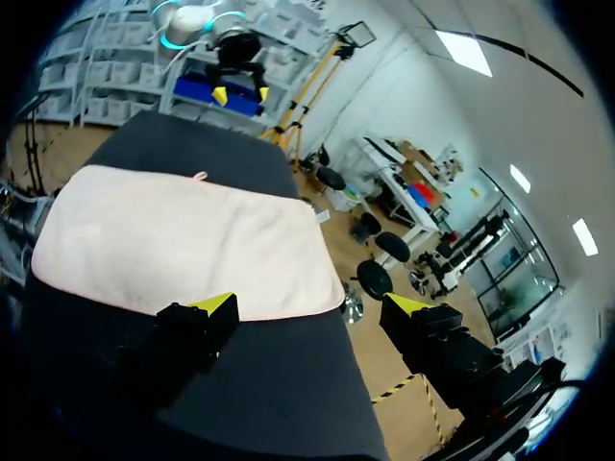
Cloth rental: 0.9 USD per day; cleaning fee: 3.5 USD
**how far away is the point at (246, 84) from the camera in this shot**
1.531 meters

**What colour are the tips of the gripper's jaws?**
Yellow

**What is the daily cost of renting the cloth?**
Renting the cloth costs 0.9 USD per day.

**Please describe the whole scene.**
A pale cloth is spread out flat on a dark-topped table, with the gripper's jaws reaching in from the bottom of the view. Behind it are shelves full of bins and another robot arm, and to the right are black stools, a cluttered white desk and bright ceiling lights. The picture is tilted and has dark, curved edges.

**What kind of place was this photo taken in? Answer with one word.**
Workshop

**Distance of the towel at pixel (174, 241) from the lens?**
0.316 meters

